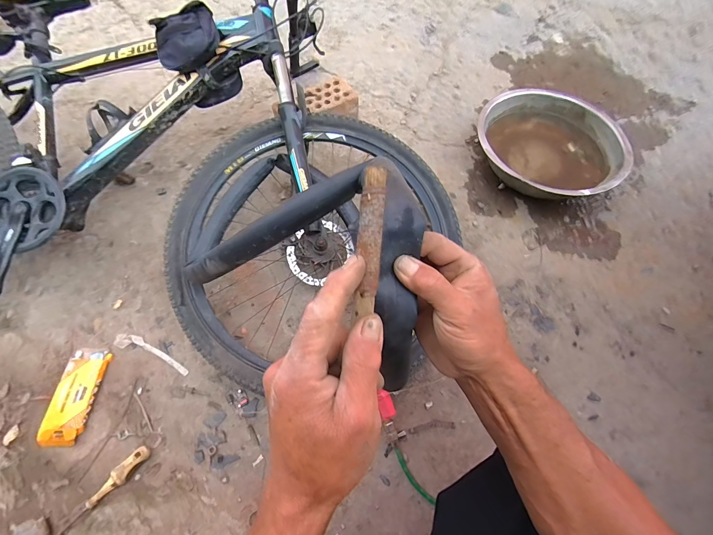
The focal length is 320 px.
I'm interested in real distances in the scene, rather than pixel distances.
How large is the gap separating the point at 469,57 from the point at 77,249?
136.7 cm

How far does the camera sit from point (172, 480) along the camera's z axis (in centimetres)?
61.4

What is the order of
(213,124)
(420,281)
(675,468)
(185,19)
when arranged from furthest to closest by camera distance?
(213,124) > (185,19) > (675,468) > (420,281)

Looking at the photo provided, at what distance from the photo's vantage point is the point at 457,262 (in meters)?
0.26

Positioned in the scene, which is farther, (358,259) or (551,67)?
(551,67)

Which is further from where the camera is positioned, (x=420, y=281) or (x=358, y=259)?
(x=420, y=281)

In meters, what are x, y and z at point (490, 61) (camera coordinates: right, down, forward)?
(0.474, -0.728, 1.145)

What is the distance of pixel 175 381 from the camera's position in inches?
27.42

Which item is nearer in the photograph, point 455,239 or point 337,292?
point 337,292

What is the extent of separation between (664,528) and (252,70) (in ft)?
4.64

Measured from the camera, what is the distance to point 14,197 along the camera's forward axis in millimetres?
693

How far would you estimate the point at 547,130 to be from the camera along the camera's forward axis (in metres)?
0.95

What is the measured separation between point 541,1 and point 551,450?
5.590 ft

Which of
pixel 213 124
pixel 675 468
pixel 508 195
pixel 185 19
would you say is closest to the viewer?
pixel 675 468

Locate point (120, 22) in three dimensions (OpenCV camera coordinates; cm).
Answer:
(-95.4, -99.2, 131.3)

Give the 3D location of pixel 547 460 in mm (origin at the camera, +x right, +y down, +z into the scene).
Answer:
(158, 159, 267)

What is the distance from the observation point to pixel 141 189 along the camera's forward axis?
92.9 centimetres

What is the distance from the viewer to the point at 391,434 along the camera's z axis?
2.052ft

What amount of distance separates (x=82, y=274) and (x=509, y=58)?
4.835 feet

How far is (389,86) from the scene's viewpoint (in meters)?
1.10

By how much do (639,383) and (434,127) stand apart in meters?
0.84

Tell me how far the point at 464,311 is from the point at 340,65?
3.922 feet

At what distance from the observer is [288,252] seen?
0.75m
